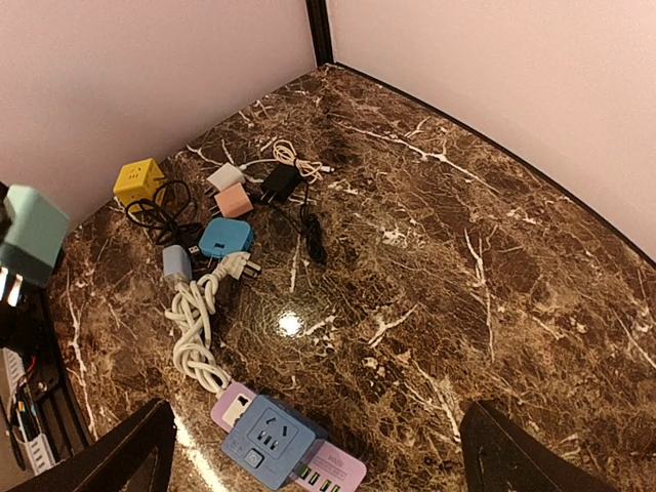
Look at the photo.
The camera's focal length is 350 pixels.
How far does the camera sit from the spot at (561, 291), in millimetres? 355 millimetres.
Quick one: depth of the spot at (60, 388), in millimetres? 368 millimetres.
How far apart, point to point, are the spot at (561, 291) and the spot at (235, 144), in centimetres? 53.9 centimetres.
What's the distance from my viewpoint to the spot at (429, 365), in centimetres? 33.9 centimetres.
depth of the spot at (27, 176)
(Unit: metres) 0.440 metres.
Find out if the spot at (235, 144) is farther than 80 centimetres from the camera No.
